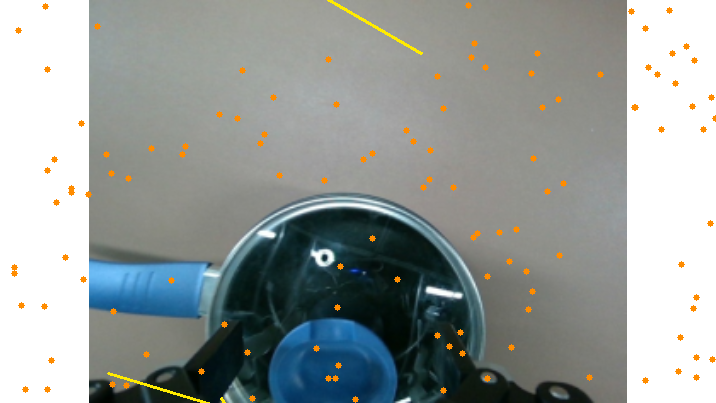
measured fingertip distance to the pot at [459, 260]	8.0 centimeters
